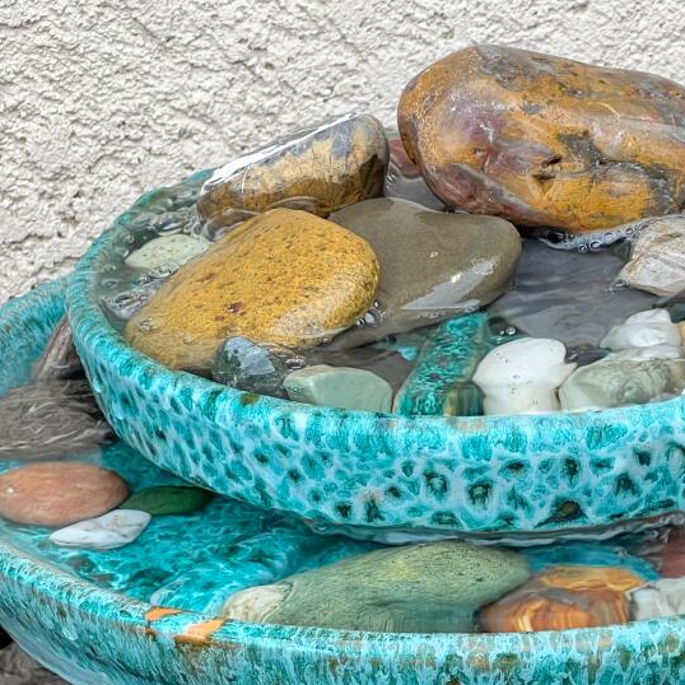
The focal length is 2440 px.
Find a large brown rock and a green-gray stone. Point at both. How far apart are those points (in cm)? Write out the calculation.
Large brown rock: at (568, 140), depth ≈ 88.4 cm
Green-gray stone: at (391, 590), depth ≈ 79.6 cm
Gap in the image plane ≈ 17.1 cm
Depth gap = 88.4 - 79.6 = 8.8 cm
Distance = √(gap in the image plane² + depth gap²) = √(17.1² + 8.8²) = 19.2 cm
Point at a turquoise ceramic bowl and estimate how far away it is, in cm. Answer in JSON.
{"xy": [484, 671], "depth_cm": 74.5}
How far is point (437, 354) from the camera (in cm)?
83.6
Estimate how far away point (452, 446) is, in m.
0.78
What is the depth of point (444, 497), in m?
0.80
